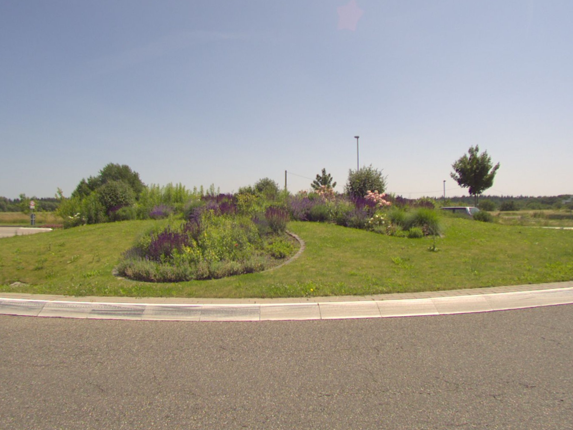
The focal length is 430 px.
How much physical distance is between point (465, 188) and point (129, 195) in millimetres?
32619

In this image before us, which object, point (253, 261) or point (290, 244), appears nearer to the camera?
point (253, 261)

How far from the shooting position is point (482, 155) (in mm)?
38944

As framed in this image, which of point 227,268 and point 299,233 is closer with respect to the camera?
point 227,268

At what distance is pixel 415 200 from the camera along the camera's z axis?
20087 mm

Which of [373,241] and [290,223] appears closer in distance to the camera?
[373,241]

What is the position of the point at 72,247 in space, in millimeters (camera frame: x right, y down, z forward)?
(-5747, 853, 11110)

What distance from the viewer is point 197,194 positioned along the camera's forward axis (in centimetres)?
2056

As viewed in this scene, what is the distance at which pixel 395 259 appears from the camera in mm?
8522

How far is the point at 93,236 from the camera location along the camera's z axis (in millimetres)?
12753

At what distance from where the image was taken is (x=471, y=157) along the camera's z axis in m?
40.4

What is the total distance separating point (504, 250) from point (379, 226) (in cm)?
303

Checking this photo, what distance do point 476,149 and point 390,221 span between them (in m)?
32.2

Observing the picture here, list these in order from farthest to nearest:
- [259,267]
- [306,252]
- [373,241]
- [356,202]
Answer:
1. [356,202]
2. [373,241]
3. [306,252]
4. [259,267]

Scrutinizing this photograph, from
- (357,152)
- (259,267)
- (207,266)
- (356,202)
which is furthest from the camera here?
(357,152)

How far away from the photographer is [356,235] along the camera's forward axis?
11122 millimetres

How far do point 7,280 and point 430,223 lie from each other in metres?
10.3

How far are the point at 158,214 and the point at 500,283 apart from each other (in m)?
12.4

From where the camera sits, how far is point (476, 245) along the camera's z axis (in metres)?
10.2

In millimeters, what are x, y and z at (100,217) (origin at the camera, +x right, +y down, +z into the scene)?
(-7514, 124, 16708)

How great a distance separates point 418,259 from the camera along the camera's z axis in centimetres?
865

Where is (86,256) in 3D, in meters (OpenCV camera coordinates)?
(-4.92, 0.98, 10.18)

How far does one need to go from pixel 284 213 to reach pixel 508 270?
214 inches
